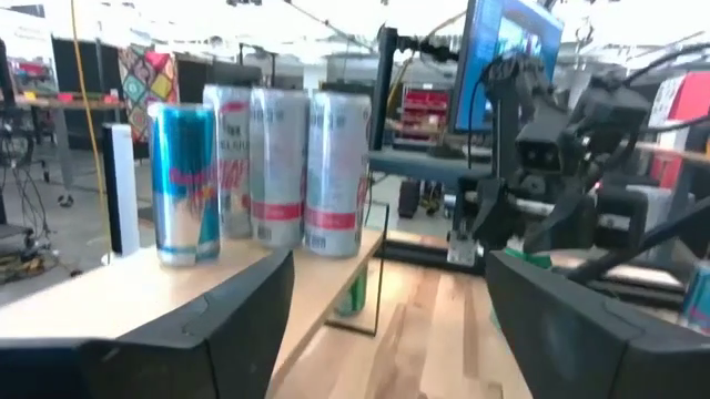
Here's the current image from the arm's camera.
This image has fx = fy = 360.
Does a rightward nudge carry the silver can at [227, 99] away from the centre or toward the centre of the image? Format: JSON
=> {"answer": "toward the centre"}
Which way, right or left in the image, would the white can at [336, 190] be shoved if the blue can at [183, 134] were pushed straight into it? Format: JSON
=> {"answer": "right"}
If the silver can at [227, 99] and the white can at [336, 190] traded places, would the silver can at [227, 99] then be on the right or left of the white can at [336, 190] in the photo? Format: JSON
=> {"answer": "right"}
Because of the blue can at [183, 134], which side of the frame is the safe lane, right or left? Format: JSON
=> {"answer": "right"}
